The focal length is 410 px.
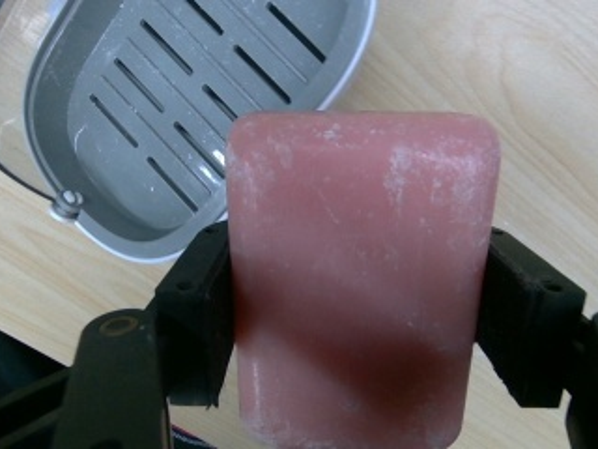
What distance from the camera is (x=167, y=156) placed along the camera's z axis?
0.143 meters

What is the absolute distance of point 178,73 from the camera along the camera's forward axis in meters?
0.138

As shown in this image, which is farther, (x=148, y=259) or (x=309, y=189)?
(x=148, y=259)

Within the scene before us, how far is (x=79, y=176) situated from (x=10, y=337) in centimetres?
17.1

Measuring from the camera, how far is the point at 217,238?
9.0cm

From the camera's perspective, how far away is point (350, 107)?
168 mm

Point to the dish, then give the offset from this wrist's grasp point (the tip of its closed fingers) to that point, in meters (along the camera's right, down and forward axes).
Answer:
[109, 158], offset (-0.082, -0.031, 0.038)

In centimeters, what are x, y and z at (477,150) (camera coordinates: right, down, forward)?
(3.1, -1.3, 6.8)

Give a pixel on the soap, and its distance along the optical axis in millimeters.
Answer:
(359, 281), 76 millimeters

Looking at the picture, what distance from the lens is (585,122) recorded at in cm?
16.1

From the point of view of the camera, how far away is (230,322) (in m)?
0.084

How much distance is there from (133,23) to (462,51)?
121 mm

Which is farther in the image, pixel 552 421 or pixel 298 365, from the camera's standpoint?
pixel 552 421

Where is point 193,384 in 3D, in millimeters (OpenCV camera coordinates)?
(-19, 29, 74)

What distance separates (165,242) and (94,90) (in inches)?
2.46

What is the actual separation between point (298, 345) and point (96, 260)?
0.158 meters

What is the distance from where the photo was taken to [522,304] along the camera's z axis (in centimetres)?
7.0

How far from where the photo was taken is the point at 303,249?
7.6 centimetres

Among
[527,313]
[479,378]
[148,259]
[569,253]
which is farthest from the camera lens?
[479,378]
